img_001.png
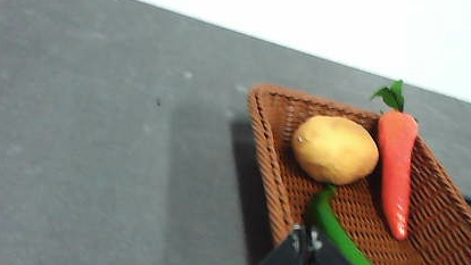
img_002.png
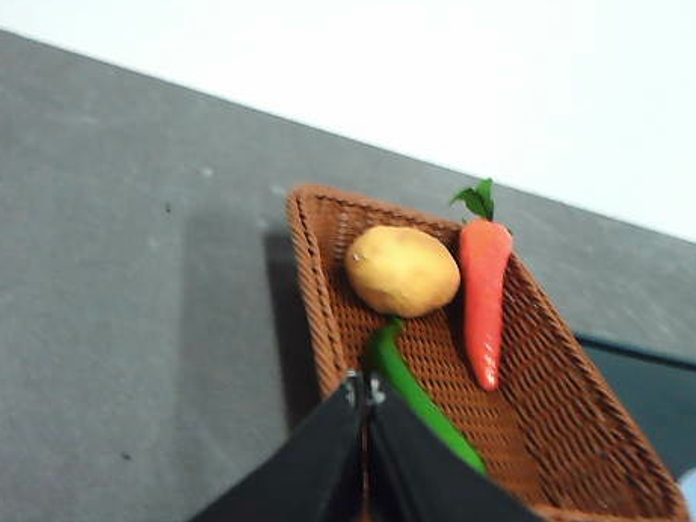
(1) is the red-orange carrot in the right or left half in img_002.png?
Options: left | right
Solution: right
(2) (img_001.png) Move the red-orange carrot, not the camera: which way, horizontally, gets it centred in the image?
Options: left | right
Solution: left
